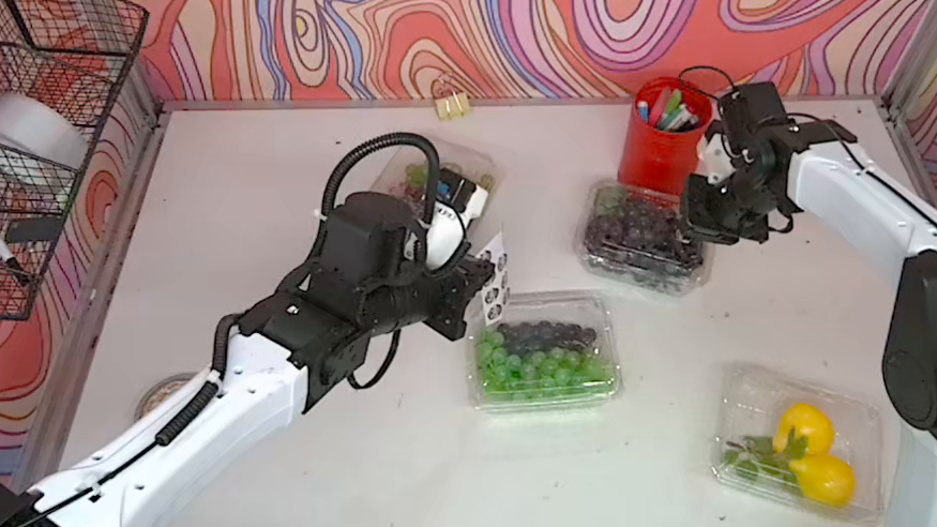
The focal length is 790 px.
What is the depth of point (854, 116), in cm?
122.2
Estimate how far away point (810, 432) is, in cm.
84.6
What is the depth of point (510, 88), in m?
1.261
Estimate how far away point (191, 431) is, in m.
0.491
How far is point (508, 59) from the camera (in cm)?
121.4
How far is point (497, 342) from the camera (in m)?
0.927
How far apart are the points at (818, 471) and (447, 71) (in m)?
0.744
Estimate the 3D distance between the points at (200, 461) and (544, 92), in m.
0.880
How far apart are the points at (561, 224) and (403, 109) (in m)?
0.343
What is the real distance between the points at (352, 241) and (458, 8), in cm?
61.5
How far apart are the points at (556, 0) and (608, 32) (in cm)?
10.1
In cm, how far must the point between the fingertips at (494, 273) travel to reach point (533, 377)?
15.6
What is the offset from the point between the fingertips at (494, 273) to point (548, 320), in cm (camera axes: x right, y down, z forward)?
6.8, 7.6, 15.2
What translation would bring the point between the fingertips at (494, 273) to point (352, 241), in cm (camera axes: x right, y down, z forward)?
-11.1, -4.9, -19.8
